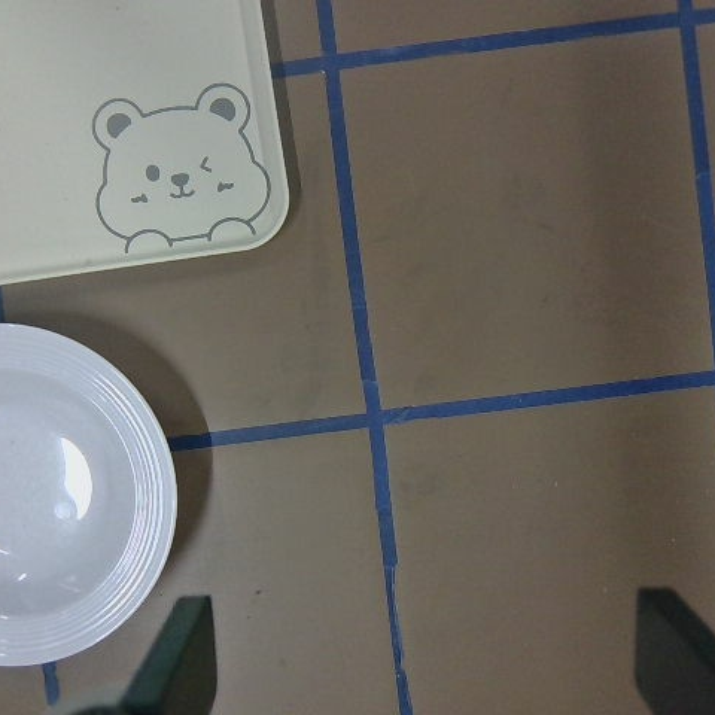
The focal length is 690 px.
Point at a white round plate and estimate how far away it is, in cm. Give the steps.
Position in the image: (17, 493)
Opposite edges: (33, 328), (33, 665)
Apparent size = 665 − 328 = 337 px
Real size ≈ 22.4 cm
Depth = focal length × real size / apparent size = 690 × 22.4 / 337 = 45.9 cm
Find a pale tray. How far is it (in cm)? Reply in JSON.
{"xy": [40, 121], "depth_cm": 45.9}
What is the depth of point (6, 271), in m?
0.466
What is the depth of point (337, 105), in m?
0.460
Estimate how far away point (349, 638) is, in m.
0.486
